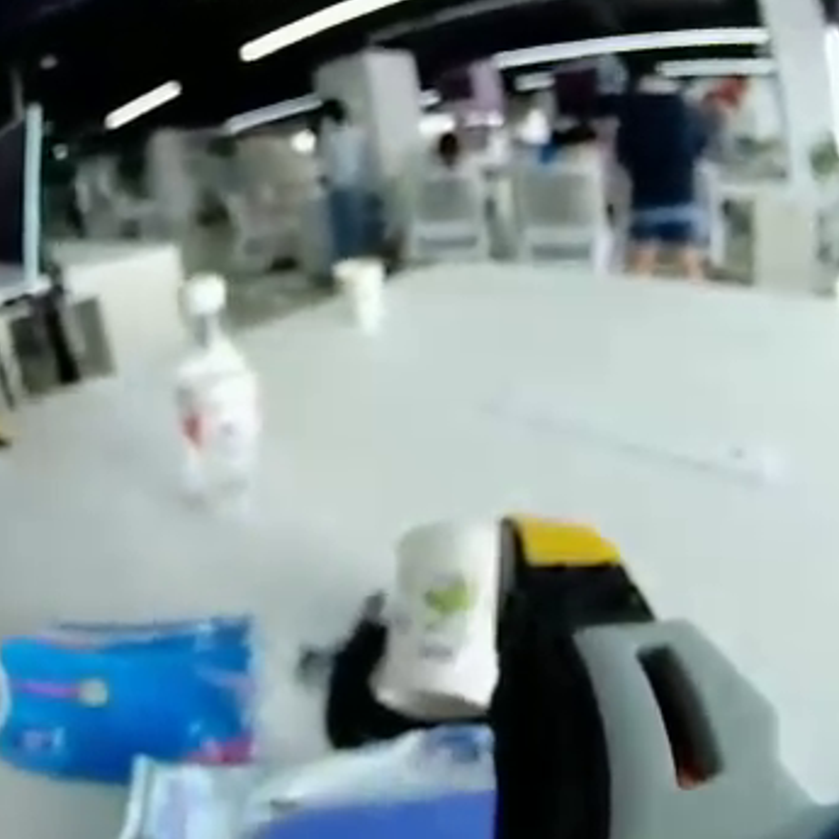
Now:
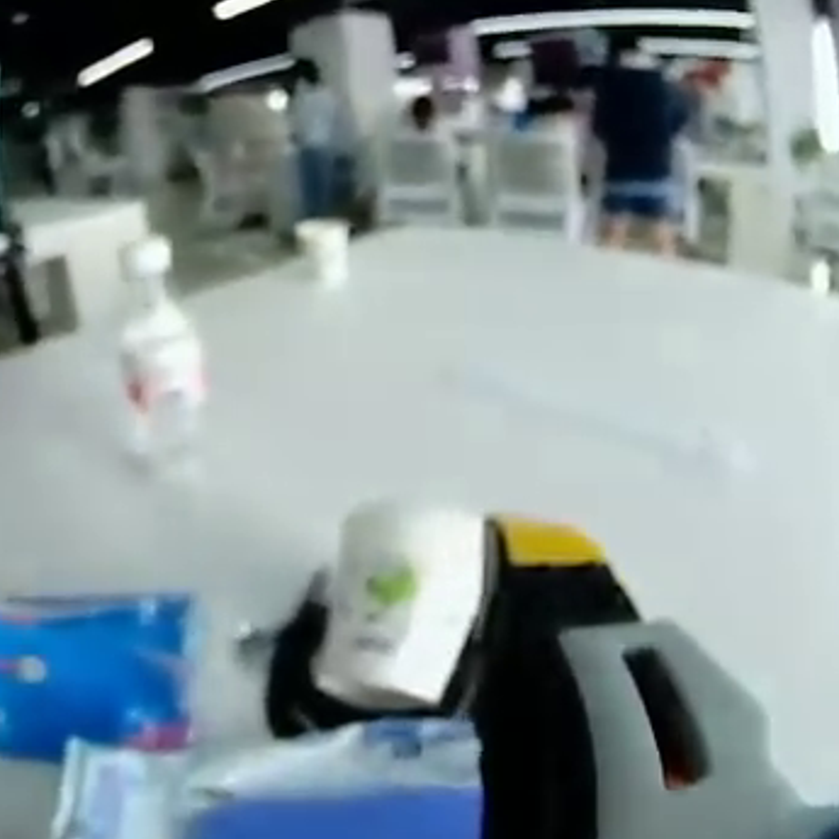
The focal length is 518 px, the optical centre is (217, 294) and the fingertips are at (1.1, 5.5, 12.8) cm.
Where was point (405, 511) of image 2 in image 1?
[458, 530]
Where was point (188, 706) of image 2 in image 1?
[251, 723]
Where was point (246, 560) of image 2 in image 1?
[305, 586]
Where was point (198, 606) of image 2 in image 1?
[256, 629]
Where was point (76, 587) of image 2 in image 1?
[134, 614]
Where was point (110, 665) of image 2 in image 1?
[172, 686]
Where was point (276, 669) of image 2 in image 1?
[335, 686]
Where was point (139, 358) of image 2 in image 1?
[195, 393]
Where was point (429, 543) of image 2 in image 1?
[480, 557]
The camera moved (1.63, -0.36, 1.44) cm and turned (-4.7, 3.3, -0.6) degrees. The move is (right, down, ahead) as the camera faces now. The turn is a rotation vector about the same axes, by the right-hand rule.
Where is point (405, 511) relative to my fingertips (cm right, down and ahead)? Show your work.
In image 1: (458, 530)
Lens distortion: too large to triangulate
Depth by eye ~ 20.1 cm
Right of the camera ~ 8.2 cm
Down from the camera ~ 9.5 cm
From the fingertips = (right, down, depth) - fingertips = (8.2, 9.5, 20.1) - (1.1, 5.5, 12.8) = (7.1, 4.0, 7.3) cm
If I closed now, would that point be between the fingertips? no
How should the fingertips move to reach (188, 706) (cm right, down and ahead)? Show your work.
In image 1: (251, 723)
Lens distortion: too large to triangulate
Depth by eye ~ 17.1 cm
Right of the camera ~ -1.3 cm
Down from the camera ~ 17.8 cm
From the fingertips = (right, down, depth) - fingertips = (-1.3, 17.8, 17.1) - (1.1, 5.5, 12.8) = (-2.4, 12.3, 4.3) cm
If I closed now, would that point be between the fingertips? no
